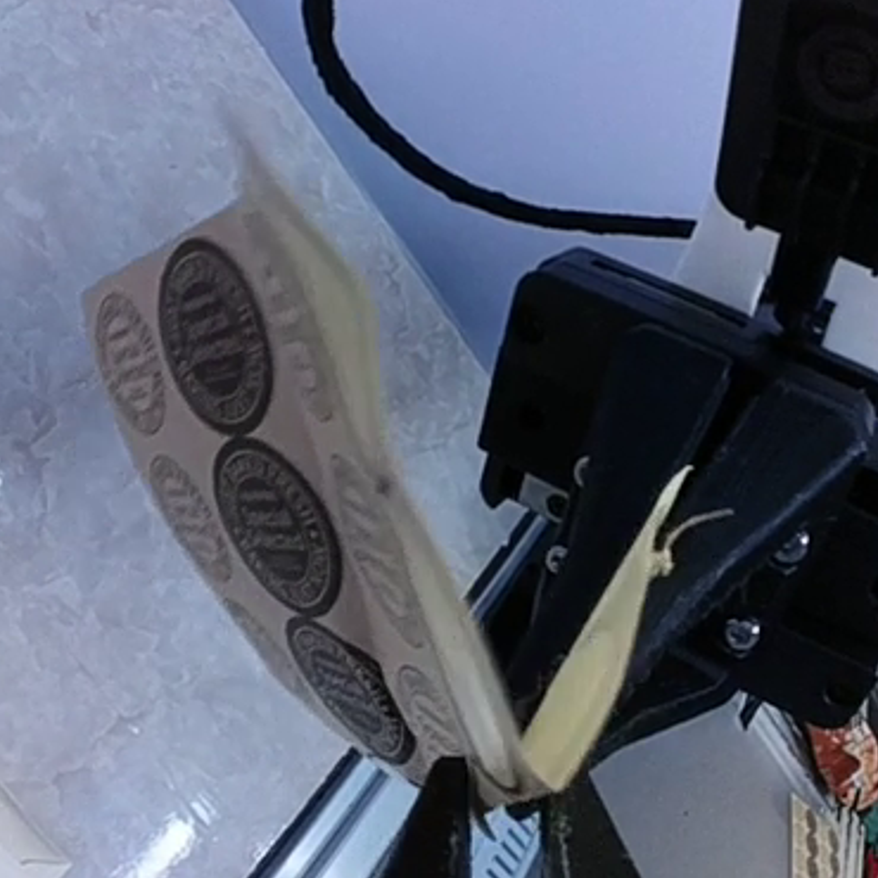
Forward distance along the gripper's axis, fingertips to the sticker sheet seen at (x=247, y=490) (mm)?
~30 mm
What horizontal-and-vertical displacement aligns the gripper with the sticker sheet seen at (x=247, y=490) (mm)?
left 35 mm, then up 24 mm
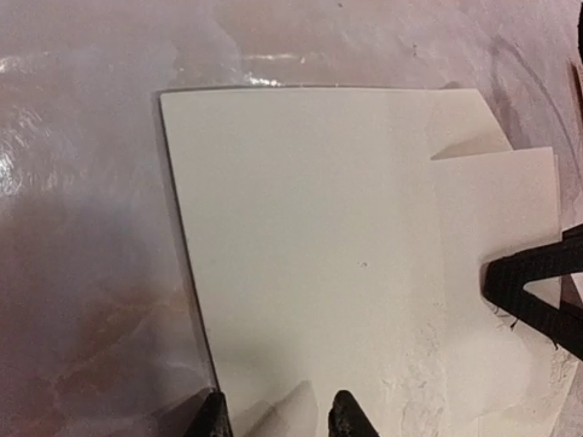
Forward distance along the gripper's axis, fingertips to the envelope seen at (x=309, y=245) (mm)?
~34 mm
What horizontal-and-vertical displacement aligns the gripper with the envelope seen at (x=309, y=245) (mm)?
right 8 mm, then up 26 mm
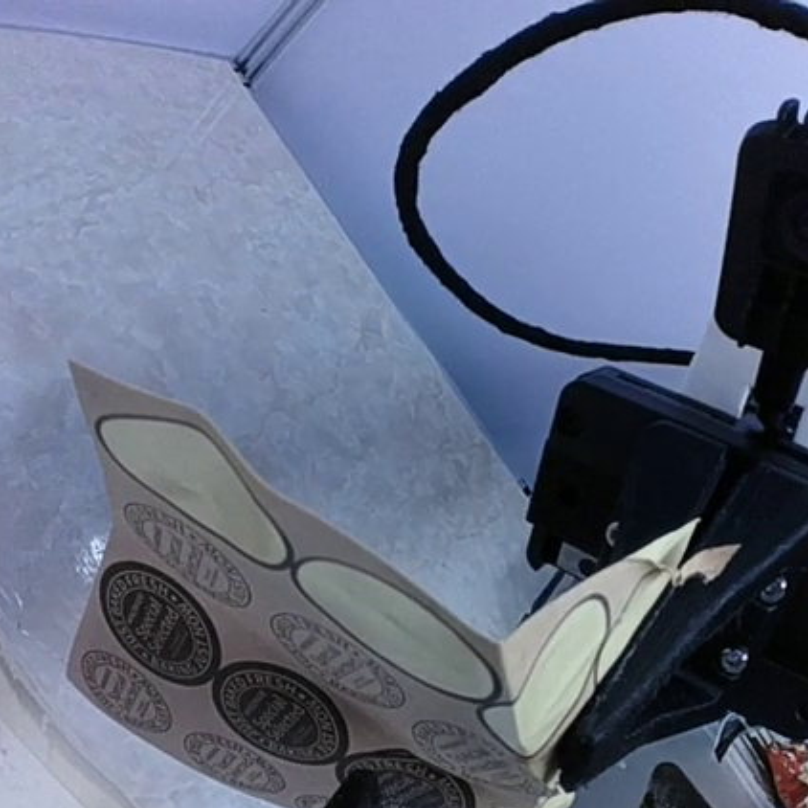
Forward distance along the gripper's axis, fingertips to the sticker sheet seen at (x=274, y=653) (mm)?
~13 mm
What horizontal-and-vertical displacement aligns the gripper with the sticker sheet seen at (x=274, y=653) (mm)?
left 37 mm, then up 16 mm
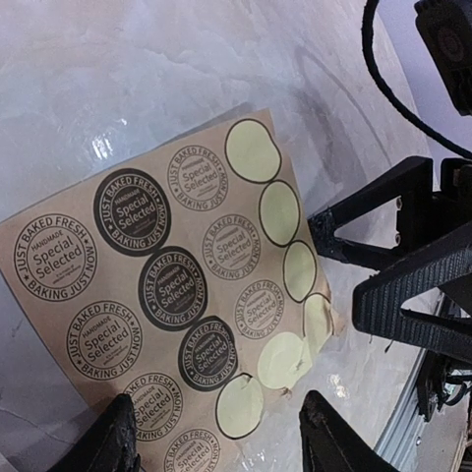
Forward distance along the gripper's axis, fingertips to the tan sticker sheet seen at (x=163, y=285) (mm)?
~30 mm
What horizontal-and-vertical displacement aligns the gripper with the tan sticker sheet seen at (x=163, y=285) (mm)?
left 17 mm, then up 25 mm
